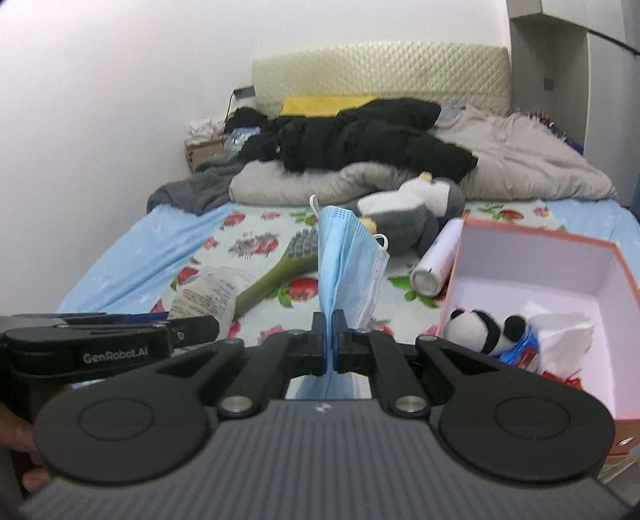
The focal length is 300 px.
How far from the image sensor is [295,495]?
3.6 centimetres

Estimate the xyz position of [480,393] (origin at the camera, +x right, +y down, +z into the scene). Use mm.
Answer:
(38, 36, 59)

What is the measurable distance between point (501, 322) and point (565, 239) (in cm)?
18.3

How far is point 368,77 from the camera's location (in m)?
1.75

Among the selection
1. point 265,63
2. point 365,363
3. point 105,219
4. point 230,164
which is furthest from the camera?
point 265,63

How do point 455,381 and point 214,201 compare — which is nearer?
point 455,381

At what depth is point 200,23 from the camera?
161.8cm

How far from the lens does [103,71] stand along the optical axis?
1.03 meters

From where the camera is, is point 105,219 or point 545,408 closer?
point 545,408

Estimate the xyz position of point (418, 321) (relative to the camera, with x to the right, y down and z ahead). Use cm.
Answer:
(14.9, 11.6, 44.6)

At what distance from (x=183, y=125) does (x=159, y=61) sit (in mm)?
500

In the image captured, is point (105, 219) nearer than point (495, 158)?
No

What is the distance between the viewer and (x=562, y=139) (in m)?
1.38

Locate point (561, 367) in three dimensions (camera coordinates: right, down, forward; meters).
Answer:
(0.284, 0.142, 0.249)

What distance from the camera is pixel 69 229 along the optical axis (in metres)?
1.03

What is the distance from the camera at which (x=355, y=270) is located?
19.0 cm

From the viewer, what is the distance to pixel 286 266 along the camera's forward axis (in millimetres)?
566

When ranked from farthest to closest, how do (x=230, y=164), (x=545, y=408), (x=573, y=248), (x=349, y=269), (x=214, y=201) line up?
(x=230, y=164) → (x=214, y=201) → (x=573, y=248) → (x=349, y=269) → (x=545, y=408)

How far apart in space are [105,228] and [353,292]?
1.59 meters

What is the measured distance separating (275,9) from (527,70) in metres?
1.85

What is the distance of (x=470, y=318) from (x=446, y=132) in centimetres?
92.4

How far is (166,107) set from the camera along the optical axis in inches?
61.46

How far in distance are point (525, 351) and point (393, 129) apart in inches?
25.04
